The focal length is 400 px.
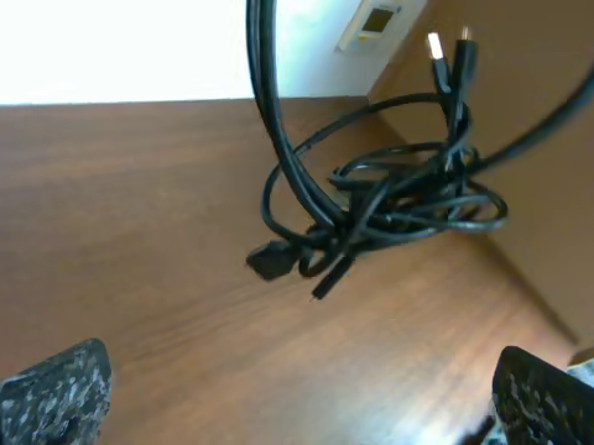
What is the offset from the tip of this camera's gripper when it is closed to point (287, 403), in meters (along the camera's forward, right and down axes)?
(0.395, -0.013, 0.188)

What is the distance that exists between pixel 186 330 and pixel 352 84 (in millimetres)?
795

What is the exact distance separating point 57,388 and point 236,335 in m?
0.455

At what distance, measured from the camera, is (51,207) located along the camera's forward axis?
511mm

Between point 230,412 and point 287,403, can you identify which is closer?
point 230,412

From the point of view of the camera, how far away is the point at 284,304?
57.6 cm

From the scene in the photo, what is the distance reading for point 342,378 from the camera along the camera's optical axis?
21.45 inches

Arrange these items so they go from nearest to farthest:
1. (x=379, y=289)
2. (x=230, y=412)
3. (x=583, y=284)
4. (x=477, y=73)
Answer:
(x=230, y=412), (x=379, y=289), (x=583, y=284), (x=477, y=73)

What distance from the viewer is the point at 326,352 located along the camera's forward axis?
1.833ft

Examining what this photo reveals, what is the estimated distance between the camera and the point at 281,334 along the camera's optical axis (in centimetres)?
54.6

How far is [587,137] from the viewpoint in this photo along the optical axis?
0.772 meters

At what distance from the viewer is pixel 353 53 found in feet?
3.075

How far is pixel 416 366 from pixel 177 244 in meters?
0.403

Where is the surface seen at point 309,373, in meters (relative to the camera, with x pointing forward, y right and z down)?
(0.527, 0.017, 0.199)

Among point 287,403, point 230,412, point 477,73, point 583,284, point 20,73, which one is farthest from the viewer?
point 477,73

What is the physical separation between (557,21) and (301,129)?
548mm

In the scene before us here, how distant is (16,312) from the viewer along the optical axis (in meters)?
0.423

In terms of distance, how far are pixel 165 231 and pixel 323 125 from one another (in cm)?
50.2

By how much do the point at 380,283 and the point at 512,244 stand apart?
44.3 centimetres

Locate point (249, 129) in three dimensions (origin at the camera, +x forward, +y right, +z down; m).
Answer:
(0.792, -0.093, -0.183)

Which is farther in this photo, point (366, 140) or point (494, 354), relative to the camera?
point (366, 140)

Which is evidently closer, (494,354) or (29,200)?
(29,200)

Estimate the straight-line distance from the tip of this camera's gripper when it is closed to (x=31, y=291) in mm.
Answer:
453

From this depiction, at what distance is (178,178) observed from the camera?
0.634 metres

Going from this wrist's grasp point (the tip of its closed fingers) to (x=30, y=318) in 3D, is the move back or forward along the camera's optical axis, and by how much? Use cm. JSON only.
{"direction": "forward", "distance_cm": 32.8}

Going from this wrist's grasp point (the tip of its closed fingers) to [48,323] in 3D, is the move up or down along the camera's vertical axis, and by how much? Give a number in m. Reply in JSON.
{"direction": "down", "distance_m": 0.073}

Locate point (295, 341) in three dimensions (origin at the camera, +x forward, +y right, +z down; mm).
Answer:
(548, -2, 163)
